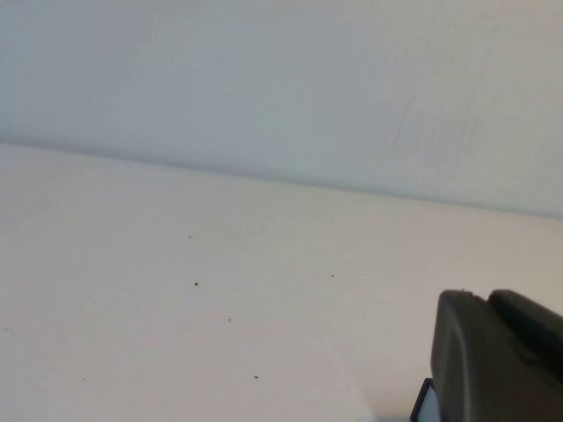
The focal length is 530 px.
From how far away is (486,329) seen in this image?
9.3cm

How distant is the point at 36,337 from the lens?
37.1 centimetres

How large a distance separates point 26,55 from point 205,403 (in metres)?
0.491

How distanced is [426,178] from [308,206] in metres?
0.189

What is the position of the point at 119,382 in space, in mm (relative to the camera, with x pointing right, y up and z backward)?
(-101, -105, -342)

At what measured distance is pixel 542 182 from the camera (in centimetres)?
75.9

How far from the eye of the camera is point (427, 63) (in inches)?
25.91

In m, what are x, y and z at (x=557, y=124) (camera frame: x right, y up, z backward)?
(0.372, 0.125, -0.713)

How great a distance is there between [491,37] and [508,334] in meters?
0.638

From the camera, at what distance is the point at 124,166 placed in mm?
698

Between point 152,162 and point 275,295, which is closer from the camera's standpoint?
point 275,295

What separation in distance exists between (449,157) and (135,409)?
0.557 m

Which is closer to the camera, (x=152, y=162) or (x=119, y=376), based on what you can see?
(x=119, y=376)

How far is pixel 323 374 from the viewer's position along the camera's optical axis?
0.379 metres

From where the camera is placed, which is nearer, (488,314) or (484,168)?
(488,314)

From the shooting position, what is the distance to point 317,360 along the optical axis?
39.4 cm

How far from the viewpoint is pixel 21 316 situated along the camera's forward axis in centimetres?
39.0
